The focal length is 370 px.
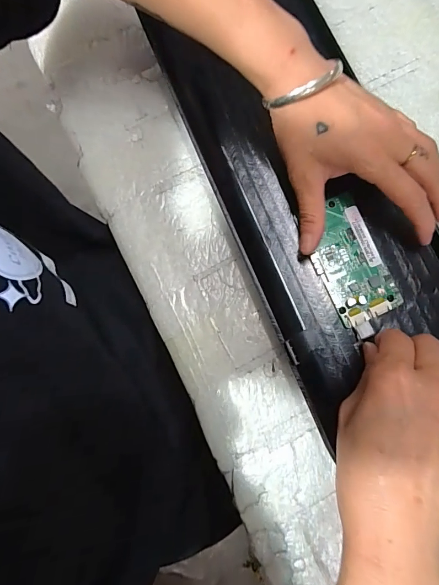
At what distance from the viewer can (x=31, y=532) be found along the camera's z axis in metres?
0.283

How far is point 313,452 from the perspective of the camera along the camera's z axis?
0.261 m

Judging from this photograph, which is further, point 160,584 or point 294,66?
point 160,584

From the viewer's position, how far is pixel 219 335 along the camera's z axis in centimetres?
28.1

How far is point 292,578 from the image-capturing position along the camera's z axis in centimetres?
25.9

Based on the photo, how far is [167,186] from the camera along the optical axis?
0.301 metres

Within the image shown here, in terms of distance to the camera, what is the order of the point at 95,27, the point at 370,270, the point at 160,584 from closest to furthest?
1. the point at 370,270
2. the point at 95,27
3. the point at 160,584

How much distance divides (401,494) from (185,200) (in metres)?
0.239

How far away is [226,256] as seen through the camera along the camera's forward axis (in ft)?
0.939

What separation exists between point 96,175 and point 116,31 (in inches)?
5.25

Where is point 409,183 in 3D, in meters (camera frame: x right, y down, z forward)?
(0.123, -0.071, 0.212)

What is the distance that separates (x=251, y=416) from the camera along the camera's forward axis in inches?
10.73

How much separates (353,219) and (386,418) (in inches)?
5.76

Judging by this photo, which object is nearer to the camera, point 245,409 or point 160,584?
point 245,409

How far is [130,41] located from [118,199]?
0.145 m

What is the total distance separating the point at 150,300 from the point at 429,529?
0.726 ft

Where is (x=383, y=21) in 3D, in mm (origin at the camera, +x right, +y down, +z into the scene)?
(145, -242, 280)

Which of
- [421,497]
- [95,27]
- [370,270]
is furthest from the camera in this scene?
[95,27]

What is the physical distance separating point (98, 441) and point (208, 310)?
12.7 cm

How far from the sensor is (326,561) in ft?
0.847

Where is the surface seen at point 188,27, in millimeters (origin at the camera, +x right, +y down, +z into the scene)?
(-18, -165, 216)

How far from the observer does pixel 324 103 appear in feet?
0.687

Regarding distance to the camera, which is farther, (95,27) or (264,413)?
(95,27)
